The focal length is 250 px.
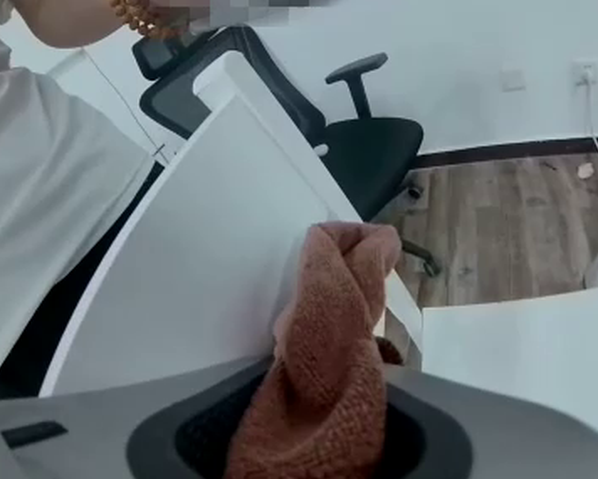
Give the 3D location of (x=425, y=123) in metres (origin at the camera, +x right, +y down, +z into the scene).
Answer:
(0.515, -0.470, 0.908)

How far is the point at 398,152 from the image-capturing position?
0.61 meters

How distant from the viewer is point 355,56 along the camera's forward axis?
0.79 m

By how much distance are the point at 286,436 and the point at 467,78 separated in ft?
3.50

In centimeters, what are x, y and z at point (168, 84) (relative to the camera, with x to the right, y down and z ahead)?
(-46.6, -54.1, 76.2)

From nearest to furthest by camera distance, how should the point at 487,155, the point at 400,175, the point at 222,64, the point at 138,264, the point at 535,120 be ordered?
the point at 138,264 → the point at 222,64 → the point at 400,175 → the point at 535,120 → the point at 487,155

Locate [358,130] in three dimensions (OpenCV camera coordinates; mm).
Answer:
(190, -349, 759)

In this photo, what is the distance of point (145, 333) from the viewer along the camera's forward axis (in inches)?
2.89

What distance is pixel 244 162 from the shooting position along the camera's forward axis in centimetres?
12.0

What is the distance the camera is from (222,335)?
9.8 centimetres

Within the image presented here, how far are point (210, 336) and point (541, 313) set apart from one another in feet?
1.44

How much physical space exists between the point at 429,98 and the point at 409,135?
38.1 centimetres

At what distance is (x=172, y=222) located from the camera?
8.6 centimetres

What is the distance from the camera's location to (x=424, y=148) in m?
1.01

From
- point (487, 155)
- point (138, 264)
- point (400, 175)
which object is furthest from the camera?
point (487, 155)

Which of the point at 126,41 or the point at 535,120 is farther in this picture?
the point at 126,41

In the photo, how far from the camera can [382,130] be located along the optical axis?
689 mm

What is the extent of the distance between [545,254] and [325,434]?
972 mm

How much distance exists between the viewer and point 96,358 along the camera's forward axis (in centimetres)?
6.0

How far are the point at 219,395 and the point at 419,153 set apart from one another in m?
1.20

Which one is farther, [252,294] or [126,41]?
[126,41]

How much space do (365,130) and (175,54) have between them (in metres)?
0.73
